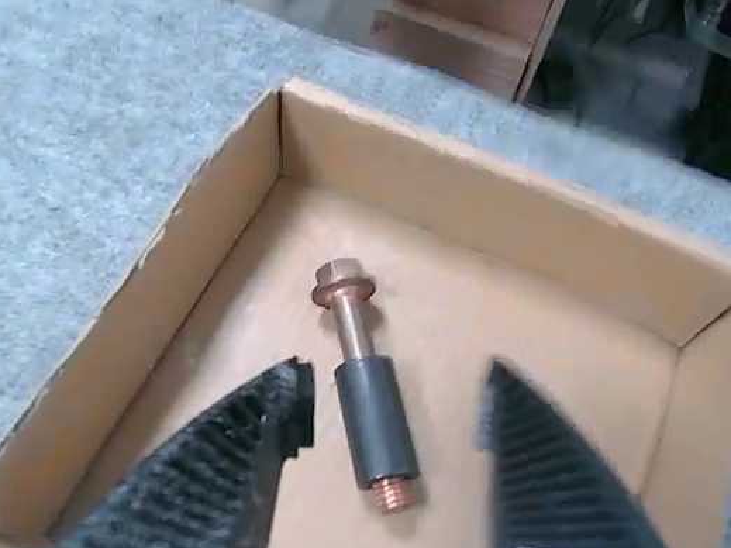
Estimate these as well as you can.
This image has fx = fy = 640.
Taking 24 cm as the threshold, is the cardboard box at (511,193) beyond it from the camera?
no
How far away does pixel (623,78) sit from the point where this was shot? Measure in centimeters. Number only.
83.6
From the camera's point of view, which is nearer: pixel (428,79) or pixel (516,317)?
pixel (516,317)
